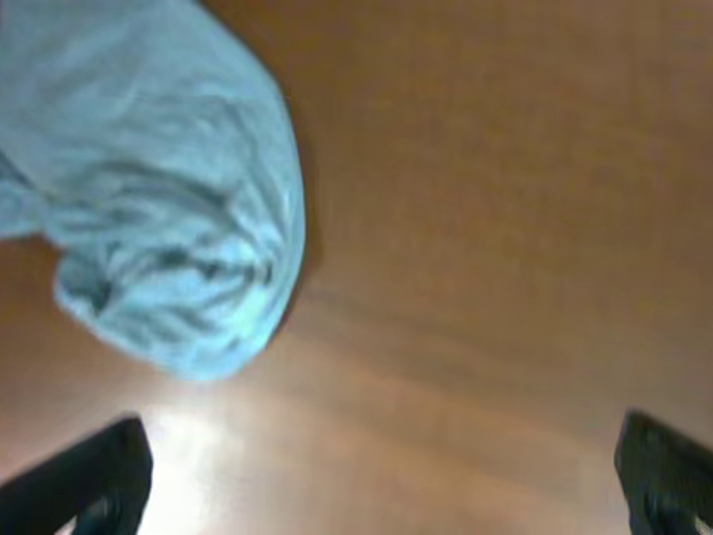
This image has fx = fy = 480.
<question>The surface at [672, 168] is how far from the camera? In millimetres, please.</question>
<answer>Maybe 280 millimetres.</answer>
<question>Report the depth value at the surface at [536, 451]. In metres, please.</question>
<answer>Roughly 0.316 metres.</answer>
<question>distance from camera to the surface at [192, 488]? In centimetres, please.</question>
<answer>Estimated at 40.2 centimetres.</answer>
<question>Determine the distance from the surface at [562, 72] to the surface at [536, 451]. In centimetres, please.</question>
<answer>approx 24.8 centimetres</answer>
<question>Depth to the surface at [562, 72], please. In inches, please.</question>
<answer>It's roughly 11.6 inches from the lens.</answer>
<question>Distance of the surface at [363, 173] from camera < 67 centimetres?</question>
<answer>Yep.</answer>
